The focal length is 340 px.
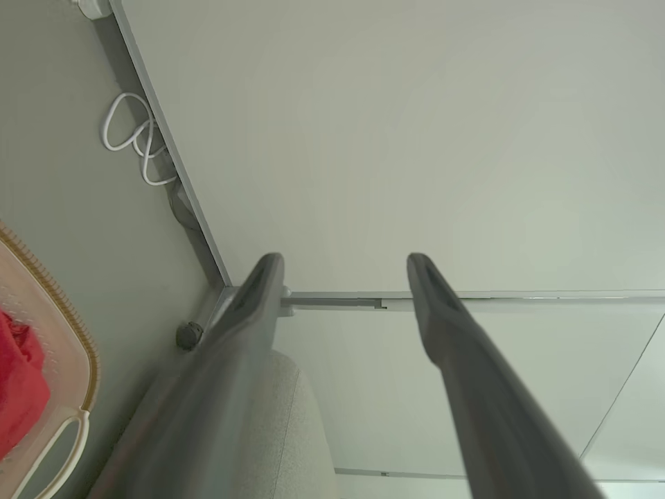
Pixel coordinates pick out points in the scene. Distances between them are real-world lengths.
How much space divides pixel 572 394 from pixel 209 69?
1366mm

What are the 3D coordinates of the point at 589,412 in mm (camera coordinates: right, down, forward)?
(890, 568, 1104)

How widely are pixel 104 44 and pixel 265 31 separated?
33.4cm

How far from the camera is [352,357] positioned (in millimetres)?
1113

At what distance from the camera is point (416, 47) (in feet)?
1.83

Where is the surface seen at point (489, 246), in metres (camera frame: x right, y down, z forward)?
(0.372, -0.007, 0.779)

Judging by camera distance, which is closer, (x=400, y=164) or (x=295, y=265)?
(x=400, y=164)

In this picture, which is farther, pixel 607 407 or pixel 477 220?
pixel 607 407

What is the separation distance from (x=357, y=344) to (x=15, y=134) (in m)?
0.91

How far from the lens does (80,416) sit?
16.47 inches

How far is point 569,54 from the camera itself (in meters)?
0.52

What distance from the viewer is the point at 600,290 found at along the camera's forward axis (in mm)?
808

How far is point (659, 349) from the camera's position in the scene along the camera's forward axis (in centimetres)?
89.0

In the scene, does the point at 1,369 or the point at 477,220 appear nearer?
the point at 1,369

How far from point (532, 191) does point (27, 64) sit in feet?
2.99

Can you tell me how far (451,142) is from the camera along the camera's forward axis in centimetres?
64.5

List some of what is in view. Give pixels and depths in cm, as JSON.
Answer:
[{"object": "basket", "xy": [70, 360], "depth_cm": 44.1}]

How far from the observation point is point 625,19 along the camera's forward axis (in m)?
0.48
